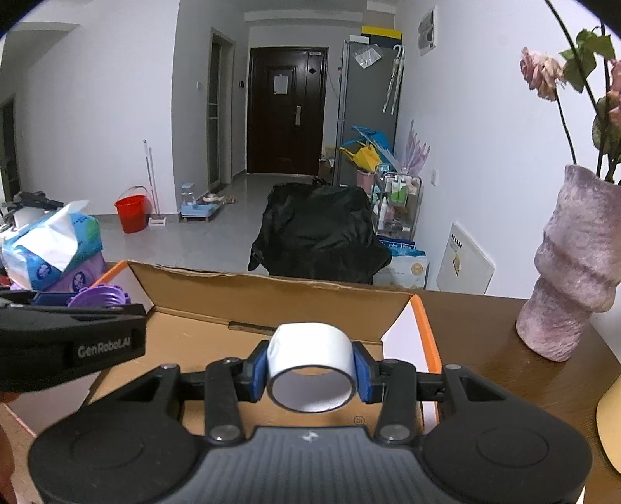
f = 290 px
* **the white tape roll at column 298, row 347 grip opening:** 4 cm
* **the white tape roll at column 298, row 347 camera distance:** 11 cm
